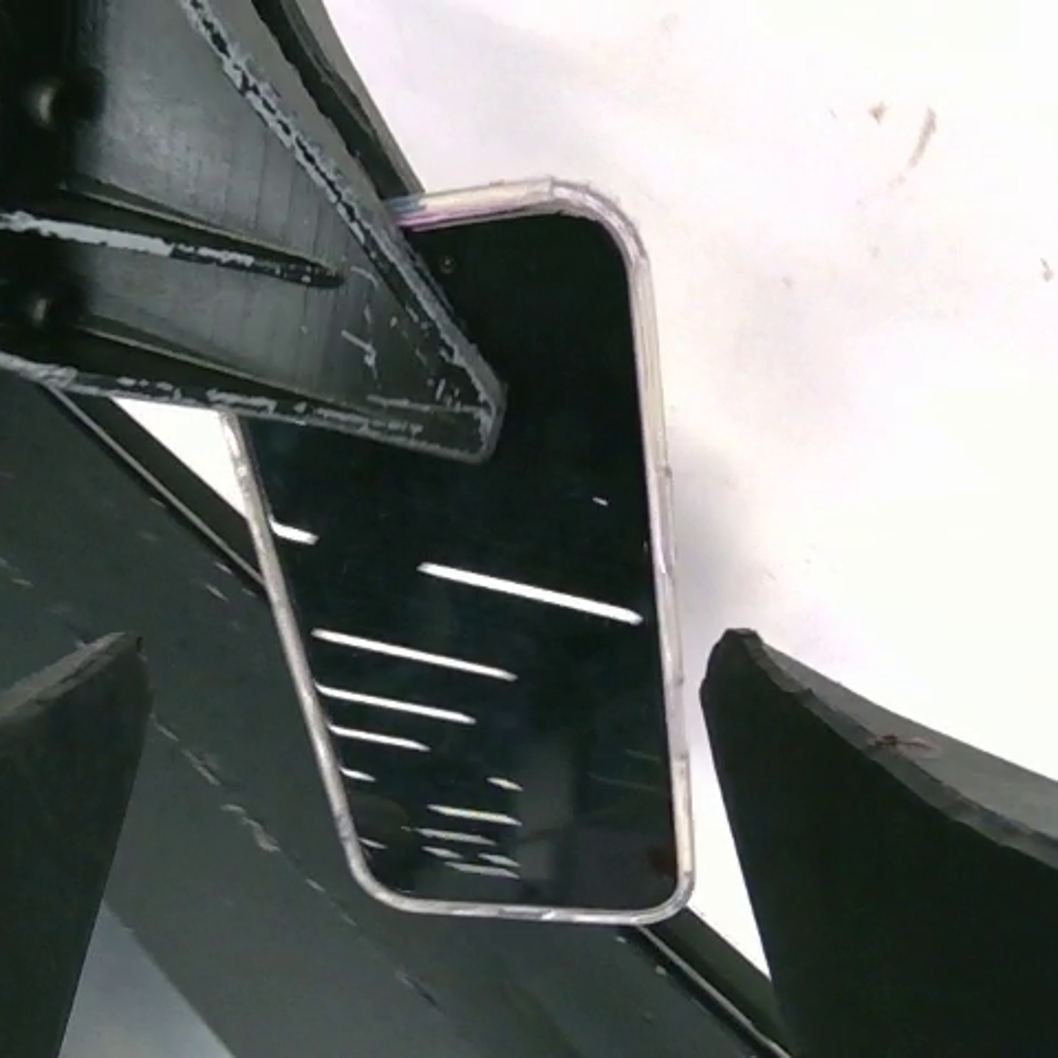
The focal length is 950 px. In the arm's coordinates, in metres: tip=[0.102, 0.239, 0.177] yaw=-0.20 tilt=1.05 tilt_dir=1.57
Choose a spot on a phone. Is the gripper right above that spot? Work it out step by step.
Phone: at (472, 596)
Spot straight below the gripper: (487, 653)
Offset right in the picture: about -0.001 m
Offset up in the picture: about 0.010 m
Picture right, in the arm's axes = (cos(yaw), sin(yaw)) = (cos(-0.20), sin(-0.20)) = (0.980, -0.199)
Picture up, in the arm's axes = (-sin(yaw), cos(yaw)) = (0.199, 0.980)
Move = offset right * picture right + offset up * picture up = -0.001 * (0.980, -0.199) + 0.010 * (0.199, 0.980) = (0.001, 0.010) m
New position = tip + move = (0.102, 0.239) + (0.001, 0.010) = (0.103, 0.249) m
Distance to move = sqrt(0.001^2 + 0.010^2) = 0.010 m
Lined up (within 0.02 m)? 0.010 < 0.02, so yes
